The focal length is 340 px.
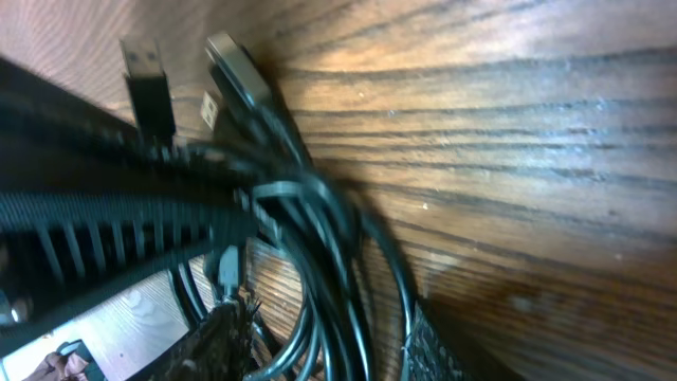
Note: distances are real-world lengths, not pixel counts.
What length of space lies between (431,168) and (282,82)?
0.199ft

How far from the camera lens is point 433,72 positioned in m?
0.082

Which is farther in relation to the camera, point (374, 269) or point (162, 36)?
point (162, 36)

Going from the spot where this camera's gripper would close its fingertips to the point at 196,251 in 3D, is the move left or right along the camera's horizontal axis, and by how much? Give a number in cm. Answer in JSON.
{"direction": "left", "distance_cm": 4.2}

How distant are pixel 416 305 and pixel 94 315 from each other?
1.928ft

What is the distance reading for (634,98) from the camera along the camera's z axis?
0.194 feet

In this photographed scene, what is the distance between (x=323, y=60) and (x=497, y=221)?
67 mm

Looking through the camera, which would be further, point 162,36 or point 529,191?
point 162,36

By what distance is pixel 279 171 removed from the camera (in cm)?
11.2

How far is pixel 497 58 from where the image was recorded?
7.2 cm

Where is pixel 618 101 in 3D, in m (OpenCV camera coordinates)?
(0.050, -0.016, 0.061)

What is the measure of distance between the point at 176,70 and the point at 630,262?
0.601 ft

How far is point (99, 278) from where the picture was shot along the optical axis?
0.297 feet

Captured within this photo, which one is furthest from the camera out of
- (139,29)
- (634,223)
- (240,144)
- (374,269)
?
(139,29)

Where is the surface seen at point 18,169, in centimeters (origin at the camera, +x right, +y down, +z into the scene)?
(-6.2, -0.4, 6.6)

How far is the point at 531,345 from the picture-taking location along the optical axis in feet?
0.265

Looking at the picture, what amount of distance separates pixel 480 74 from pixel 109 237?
0.097 meters

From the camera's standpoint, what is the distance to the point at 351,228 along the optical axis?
10.4 cm

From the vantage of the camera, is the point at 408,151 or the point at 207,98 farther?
the point at 207,98

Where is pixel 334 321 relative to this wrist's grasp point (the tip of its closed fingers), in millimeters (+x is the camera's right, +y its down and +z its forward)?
(0, 7, 14)

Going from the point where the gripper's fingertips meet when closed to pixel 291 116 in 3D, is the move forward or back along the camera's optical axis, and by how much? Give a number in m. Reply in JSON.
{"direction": "forward", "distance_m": 0.024}

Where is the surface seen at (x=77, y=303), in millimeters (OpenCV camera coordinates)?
(-69, 30, 90)

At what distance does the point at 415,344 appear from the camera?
8.9 centimetres

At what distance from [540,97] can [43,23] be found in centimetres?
42.5

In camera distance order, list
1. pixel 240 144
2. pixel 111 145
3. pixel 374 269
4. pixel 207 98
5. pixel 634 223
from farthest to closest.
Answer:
1. pixel 207 98
2. pixel 240 144
3. pixel 374 269
4. pixel 111 145
5. pixel 634 223

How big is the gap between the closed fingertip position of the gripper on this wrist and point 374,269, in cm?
2.1

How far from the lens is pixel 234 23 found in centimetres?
12.8
